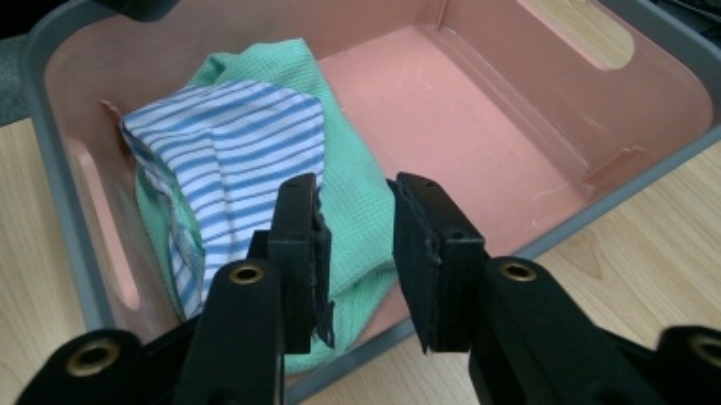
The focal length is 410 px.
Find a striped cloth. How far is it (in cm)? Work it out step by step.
Pixel: (226, 138)
Edges: (170, 208), (323, 155)
Apparent span = √((323 - 170)² + (208 - 155)²) = 162 px
Physical span ≈ 8.2 cm
Depth = focal length × physical span / apparent span = 410 × 8.2 / 162 = 20.8 cm
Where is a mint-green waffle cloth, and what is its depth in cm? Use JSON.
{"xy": [356, 196], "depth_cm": 20.8}
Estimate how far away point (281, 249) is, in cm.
7.6
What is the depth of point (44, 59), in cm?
17.7
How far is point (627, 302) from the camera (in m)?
0.214
